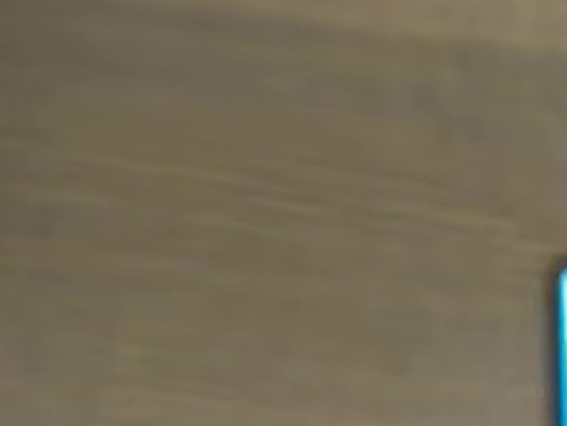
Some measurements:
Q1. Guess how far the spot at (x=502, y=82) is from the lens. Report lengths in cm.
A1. 39.3 centimetres

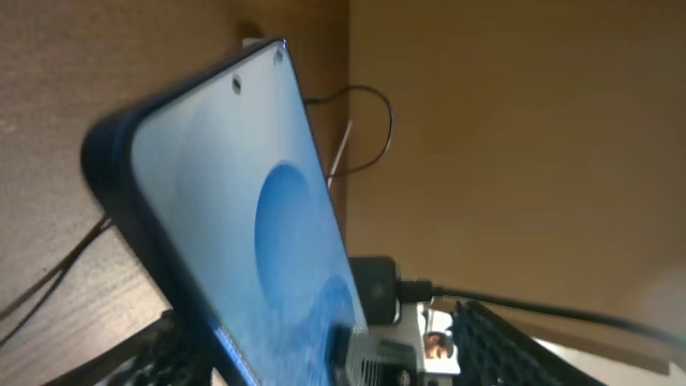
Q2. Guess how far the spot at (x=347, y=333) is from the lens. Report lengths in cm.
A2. 13.1 centimetres

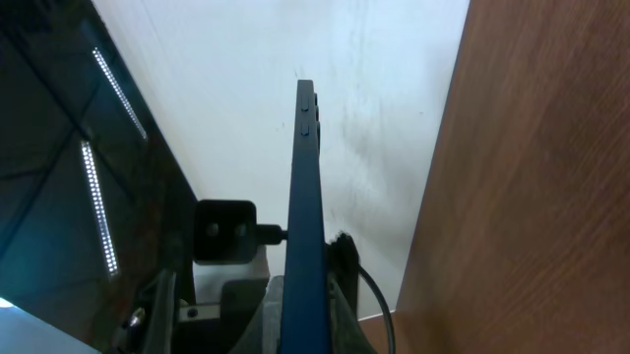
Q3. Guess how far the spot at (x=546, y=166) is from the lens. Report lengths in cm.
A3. 30.1 centimetres

